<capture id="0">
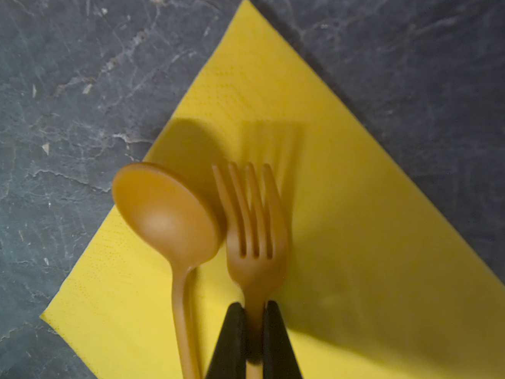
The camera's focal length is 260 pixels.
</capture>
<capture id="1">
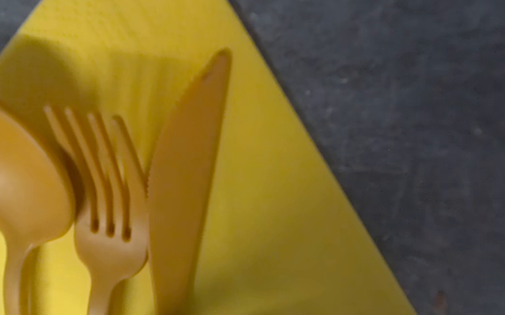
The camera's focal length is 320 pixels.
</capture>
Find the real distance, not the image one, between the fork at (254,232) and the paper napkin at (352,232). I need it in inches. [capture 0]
Best guess: 1.2 inches.
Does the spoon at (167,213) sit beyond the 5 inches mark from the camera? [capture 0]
nope
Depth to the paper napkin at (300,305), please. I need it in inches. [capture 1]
Depth: 3.4 inches.
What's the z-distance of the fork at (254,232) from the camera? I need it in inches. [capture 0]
Depth: 3.5 inches.
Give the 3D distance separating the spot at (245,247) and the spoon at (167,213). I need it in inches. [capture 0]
Best guess: 1.2 inches.
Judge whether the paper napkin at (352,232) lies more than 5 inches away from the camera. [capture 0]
nope
